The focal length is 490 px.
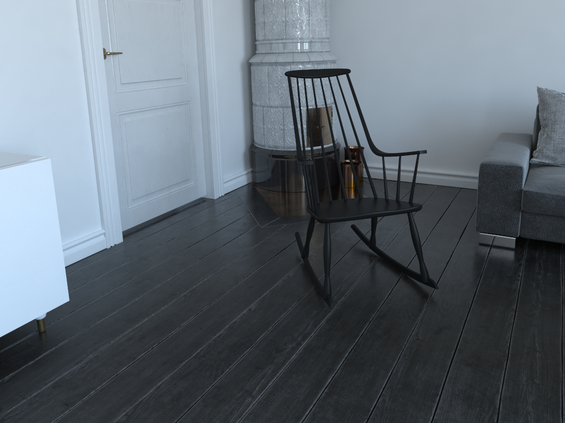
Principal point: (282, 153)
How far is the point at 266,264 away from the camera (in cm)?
259

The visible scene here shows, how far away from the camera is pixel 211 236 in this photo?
3001 millimetres

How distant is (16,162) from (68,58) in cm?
569

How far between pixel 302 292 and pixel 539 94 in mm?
1980

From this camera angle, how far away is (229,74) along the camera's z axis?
3.84 metres

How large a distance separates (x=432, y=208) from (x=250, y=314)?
5.84 feet

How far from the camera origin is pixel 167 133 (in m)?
3.35

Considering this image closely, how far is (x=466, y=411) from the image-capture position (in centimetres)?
152

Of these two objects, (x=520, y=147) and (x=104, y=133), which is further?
(x=520, y=147)

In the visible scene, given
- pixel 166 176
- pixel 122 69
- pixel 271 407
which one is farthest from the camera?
pixel 166 176

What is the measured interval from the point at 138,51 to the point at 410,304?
7.13 feet

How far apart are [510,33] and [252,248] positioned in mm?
2396

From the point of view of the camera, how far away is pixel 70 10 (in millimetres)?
2555

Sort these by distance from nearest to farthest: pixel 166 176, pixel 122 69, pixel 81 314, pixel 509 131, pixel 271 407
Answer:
pixel 271 407
pixel 81 314
pixel 122 69
pixel 166 176
pixel 509 131

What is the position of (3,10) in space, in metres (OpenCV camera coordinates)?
(-1.29, -0.66, 2.25)

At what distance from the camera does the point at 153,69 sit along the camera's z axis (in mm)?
3183

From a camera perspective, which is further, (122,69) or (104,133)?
(122,69)

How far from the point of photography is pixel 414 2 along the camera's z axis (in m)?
3.77

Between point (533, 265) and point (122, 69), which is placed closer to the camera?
point (533, 265)

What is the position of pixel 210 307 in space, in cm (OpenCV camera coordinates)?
(-32, 69, 218)

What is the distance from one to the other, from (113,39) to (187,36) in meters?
0.67

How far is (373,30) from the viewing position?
13.0 feet

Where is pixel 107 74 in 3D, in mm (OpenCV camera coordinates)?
(-1032, -466, 2862)
